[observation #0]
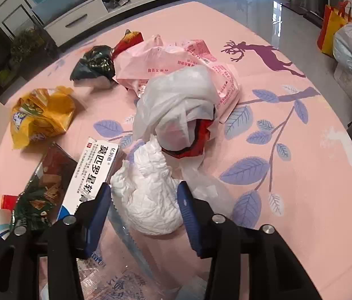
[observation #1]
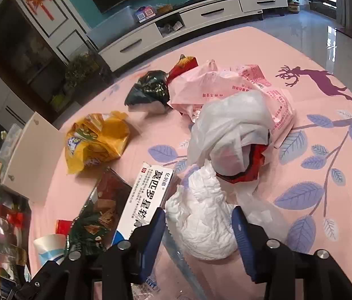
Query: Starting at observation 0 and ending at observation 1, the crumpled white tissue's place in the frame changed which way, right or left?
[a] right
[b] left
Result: a
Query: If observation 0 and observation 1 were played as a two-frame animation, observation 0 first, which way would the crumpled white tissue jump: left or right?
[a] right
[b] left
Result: a
